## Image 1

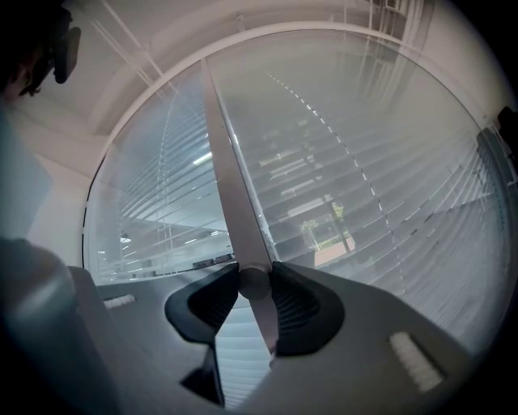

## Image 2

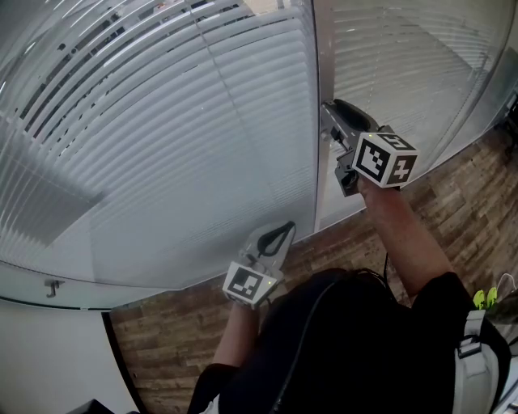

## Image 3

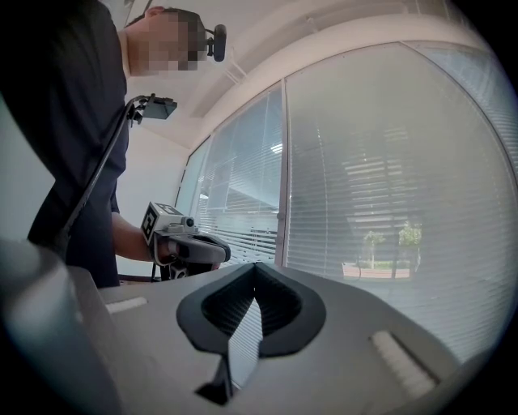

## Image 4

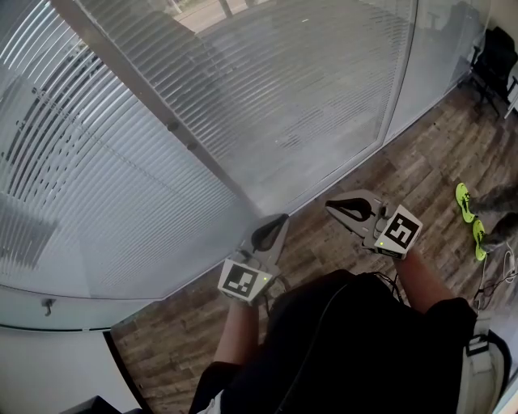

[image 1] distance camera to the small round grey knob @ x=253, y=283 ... 9.6 centimetres
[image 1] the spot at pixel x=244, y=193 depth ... 11.8 centimetres
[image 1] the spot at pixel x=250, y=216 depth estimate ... 11.4 centimetres
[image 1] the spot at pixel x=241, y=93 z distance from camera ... 20.2 centimetres
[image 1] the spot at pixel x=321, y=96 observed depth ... 15.4 centimetres
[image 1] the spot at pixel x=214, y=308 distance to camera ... 6.7 centimetres
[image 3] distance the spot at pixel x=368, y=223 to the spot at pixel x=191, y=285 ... 43.1 centimetres
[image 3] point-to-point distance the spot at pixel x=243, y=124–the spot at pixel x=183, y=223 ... 100.2 centimetres
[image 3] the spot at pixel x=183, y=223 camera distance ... 22.5 centimetres
